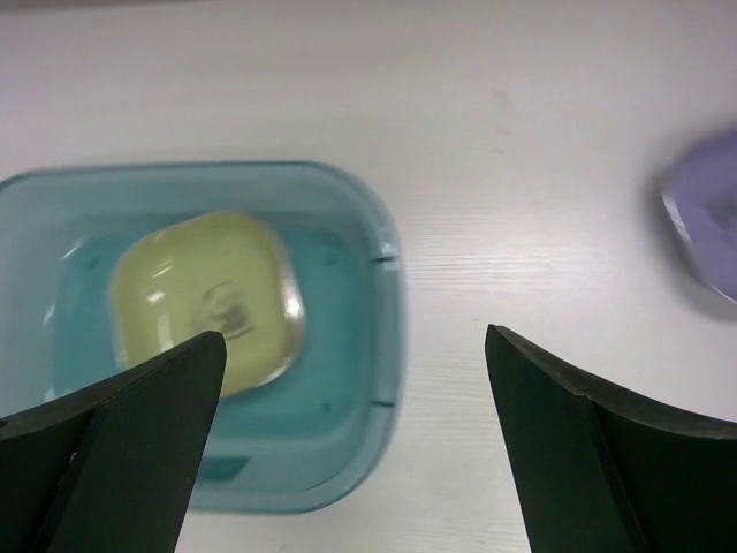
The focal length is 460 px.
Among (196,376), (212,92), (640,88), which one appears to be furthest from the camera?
(212,92)

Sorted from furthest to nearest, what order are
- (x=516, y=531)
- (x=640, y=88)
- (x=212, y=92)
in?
1. (x=212, y=92)
2. (x=640, y=88)
3. (x=516, y=531)

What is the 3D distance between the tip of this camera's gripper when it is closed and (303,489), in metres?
0.21

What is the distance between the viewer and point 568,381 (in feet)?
0.31

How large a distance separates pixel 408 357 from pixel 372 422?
0.09m

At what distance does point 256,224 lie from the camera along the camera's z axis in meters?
0.36

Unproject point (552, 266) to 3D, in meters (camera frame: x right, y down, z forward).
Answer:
(0.155, -0.011, 0.388)

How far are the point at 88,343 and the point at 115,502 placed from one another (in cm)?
40.0

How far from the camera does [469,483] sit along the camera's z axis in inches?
14.54

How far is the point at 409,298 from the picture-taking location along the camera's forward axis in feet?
1.30

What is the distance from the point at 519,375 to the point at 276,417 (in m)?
0.32

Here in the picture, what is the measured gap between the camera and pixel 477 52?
42.4cm

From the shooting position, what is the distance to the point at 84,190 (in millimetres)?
371

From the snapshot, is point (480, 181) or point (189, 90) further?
point (189, 90)

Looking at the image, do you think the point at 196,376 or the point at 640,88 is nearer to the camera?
the point at 196,376

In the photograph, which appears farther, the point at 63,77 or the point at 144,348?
the point at 63,77

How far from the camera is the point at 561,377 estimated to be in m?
0.10

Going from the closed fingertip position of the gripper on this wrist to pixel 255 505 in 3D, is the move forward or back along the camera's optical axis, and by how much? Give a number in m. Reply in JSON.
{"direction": "forward", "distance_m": 0.160}

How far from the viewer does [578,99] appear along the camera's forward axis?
0.41 m

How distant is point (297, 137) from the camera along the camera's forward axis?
431 mm

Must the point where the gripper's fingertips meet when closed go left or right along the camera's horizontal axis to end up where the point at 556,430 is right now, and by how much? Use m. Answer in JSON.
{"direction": "right", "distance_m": 0.044}

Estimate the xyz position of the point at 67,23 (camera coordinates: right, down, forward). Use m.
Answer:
(-0.323, -0.273, 0.480)

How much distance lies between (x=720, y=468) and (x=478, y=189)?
0.37 m

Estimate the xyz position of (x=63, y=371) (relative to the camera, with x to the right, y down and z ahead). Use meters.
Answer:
(-0.287, 0.086, 0.421)

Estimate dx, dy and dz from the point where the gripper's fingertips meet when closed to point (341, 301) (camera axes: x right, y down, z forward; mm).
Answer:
(-21, 0, 253)

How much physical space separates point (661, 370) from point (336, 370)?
0.27 meters

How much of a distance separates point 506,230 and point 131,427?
355 mm
